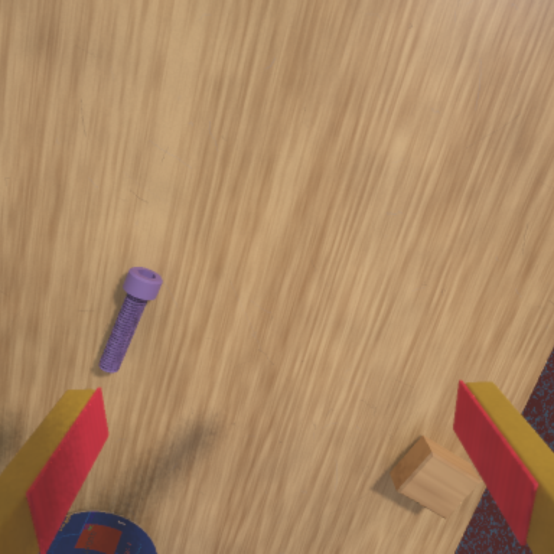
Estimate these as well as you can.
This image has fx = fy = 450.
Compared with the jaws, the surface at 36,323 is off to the left.
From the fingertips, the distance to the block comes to 0.159 m.
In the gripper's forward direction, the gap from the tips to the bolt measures 0.093 m.
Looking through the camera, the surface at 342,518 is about 0.255 m away.
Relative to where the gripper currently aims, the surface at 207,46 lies 0.029 m left and 0.095 m up.
